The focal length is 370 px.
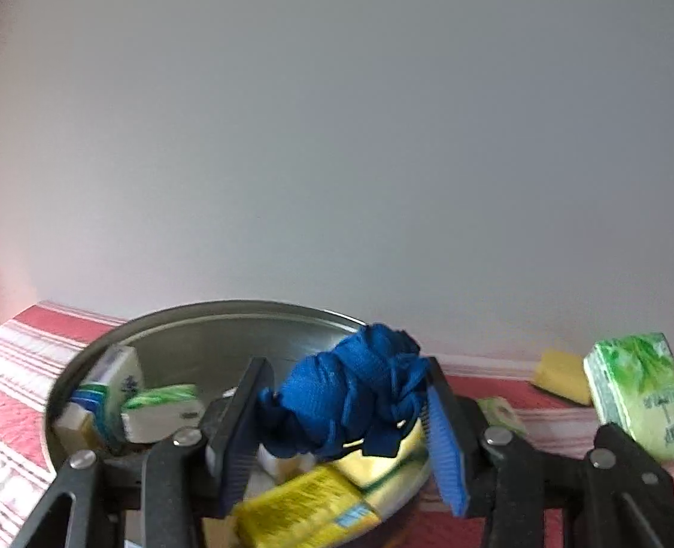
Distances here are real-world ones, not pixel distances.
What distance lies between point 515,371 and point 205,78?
464 mm

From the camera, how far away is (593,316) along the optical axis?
14.74 inches

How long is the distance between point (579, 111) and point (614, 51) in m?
0.099

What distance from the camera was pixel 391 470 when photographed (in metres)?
0.197

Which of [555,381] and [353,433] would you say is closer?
[353,433]

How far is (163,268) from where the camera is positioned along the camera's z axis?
0.402 metres

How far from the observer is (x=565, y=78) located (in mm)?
289

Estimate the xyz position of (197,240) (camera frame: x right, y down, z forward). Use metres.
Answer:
(-0.154, -0.037, 0.387)

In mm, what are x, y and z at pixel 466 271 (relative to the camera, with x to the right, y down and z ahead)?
(137, -2, 372)

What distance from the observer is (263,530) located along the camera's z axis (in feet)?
0.535

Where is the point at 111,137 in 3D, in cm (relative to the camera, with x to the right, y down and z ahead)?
(-26.5, -16.0, 35.2)

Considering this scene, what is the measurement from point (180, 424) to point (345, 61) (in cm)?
33.7

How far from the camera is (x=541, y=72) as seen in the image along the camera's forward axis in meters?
0.291

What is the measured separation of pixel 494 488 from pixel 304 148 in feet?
1.098

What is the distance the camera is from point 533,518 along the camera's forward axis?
0.161 feet

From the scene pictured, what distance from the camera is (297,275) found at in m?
0.391

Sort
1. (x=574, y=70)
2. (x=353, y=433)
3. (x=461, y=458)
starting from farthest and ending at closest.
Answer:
(x=574, y=70)
(x=353, y=433)
(x=461, y=458)

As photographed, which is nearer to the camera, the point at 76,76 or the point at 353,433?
the point at 353,433

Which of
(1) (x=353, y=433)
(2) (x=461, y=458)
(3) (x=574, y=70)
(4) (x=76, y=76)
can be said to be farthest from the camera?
(4) (x=76, y=76)

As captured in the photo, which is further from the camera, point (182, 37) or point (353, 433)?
point (182, 37)

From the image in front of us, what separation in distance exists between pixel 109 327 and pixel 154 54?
332 mm

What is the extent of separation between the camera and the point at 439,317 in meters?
0.393

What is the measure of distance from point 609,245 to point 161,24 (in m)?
0.570
